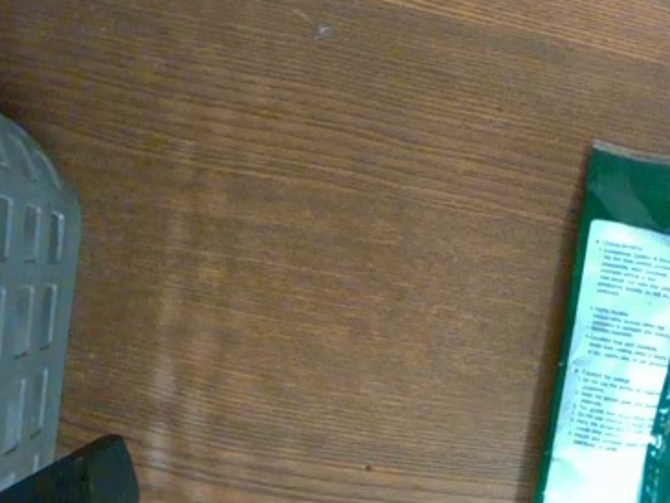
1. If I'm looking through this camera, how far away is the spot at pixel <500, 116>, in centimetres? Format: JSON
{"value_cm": 31.9}
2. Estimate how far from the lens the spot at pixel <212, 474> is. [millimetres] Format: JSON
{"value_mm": 321}
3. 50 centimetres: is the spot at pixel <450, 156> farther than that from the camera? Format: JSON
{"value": false}
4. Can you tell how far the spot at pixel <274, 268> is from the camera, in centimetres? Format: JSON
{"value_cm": 32.4}
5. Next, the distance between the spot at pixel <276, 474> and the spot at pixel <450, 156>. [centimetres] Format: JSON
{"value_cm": 19.2}
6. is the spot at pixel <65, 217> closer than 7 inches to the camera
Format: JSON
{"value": false}
